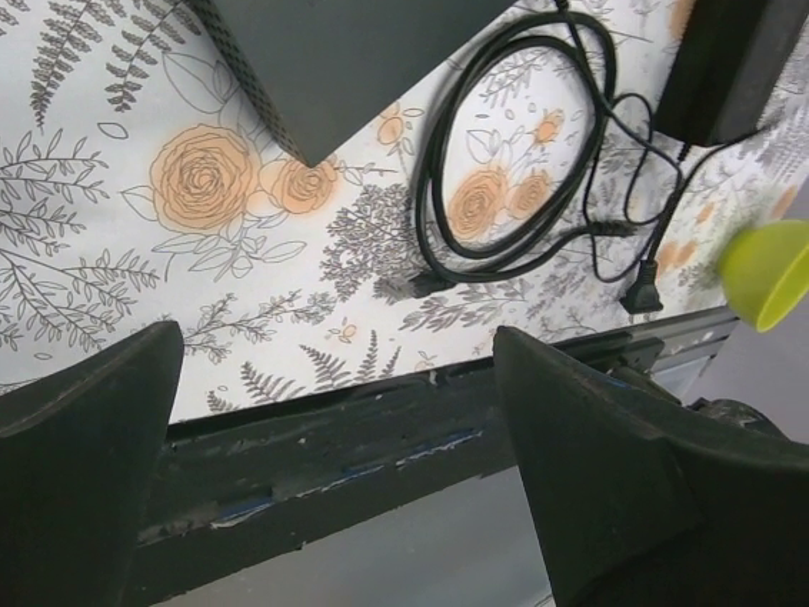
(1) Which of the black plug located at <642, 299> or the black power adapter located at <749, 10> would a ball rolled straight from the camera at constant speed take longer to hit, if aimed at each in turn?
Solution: The black plug
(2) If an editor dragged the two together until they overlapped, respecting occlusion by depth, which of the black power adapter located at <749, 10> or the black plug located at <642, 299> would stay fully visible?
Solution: The black power adapter
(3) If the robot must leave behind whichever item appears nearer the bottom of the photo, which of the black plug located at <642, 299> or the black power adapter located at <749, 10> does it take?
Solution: The black power adapter
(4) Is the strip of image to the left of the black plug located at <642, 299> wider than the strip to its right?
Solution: Yes
